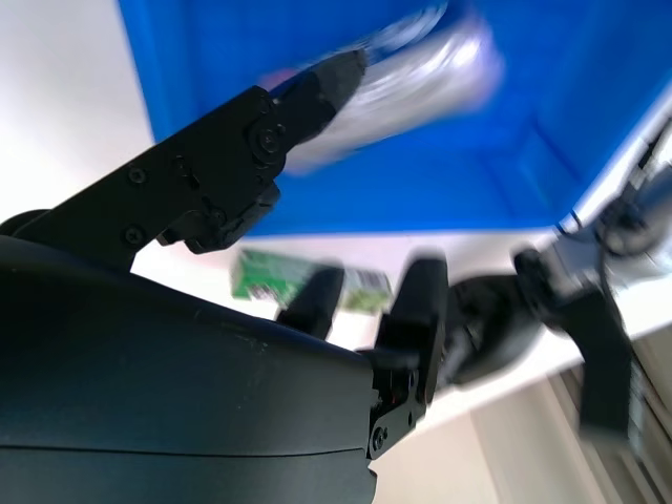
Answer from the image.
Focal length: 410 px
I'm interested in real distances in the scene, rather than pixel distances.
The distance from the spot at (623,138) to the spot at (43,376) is 0.23m.
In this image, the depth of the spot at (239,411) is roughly 0.07m.
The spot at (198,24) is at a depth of 0.18m.
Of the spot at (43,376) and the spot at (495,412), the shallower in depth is the spot at (43,376).
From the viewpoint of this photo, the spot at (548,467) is 1.19m away.
